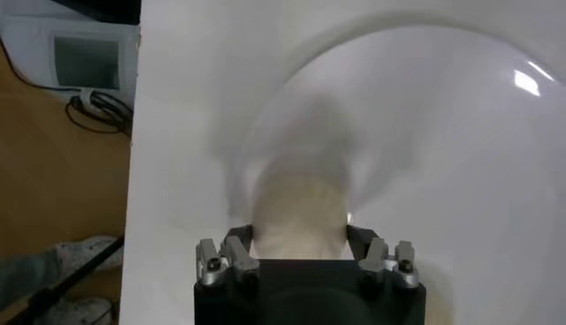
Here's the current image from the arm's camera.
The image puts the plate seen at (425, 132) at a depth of 0.250 m.
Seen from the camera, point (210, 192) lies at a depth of 0.259 m.
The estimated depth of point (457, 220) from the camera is 0.258 m.
